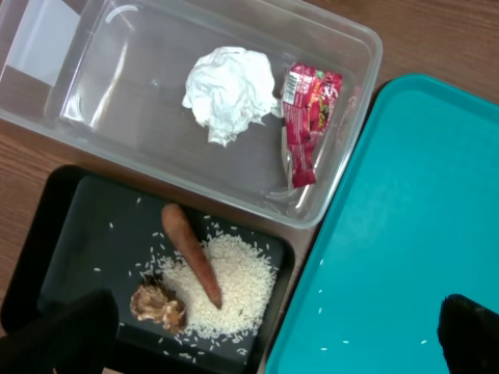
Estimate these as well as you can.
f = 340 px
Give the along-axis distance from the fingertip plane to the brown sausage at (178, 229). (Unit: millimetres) 232
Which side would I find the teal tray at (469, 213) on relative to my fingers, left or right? right
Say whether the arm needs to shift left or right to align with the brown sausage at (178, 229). left
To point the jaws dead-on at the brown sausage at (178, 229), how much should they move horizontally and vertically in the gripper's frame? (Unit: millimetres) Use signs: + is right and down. (-108, 125)
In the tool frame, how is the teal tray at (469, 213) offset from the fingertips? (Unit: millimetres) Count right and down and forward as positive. (223, 129, 273)
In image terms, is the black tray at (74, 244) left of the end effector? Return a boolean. True
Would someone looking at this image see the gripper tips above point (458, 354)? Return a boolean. True
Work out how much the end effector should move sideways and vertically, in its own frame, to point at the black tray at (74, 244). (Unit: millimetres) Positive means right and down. (-234, 154)
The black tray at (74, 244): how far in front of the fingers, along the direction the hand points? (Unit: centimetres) 24.3
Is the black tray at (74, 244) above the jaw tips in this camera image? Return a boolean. True
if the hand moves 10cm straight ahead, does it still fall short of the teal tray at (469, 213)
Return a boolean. True
